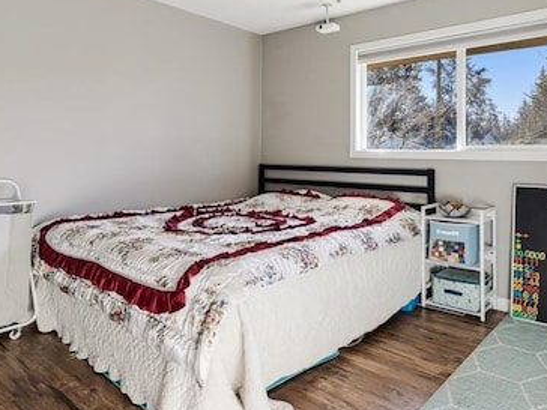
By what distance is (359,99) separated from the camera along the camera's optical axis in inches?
153

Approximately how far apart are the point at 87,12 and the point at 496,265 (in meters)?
3.72

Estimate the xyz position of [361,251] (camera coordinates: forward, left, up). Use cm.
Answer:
(262, -56, -28)

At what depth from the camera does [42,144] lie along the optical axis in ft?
10.8

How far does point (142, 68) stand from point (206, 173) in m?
1.16

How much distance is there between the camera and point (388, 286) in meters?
2.88

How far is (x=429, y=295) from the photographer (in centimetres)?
333

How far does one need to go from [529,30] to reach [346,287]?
228 centimetres

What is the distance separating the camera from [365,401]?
84.0 inches

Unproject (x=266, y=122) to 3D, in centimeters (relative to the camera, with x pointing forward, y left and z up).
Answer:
(473, 6, 94)

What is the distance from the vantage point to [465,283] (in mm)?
3028

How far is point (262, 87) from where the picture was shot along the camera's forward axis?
472cm

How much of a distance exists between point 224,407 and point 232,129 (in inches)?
122

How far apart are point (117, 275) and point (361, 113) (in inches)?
102

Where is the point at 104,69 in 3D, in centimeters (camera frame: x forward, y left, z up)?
(353, 134, 111)

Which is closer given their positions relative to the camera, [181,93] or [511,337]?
[511,337]

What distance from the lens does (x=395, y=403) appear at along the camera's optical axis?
211cm

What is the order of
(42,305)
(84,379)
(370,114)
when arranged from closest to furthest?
(84,379) → (42,305) → (370,114)

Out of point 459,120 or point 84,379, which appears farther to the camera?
point 459,120

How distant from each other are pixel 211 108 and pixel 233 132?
0.37 metres

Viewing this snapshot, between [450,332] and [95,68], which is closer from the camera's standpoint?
[450,332]

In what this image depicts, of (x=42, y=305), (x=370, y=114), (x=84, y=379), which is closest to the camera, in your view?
(x=84, y=379)

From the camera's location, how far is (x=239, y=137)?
15.1ft
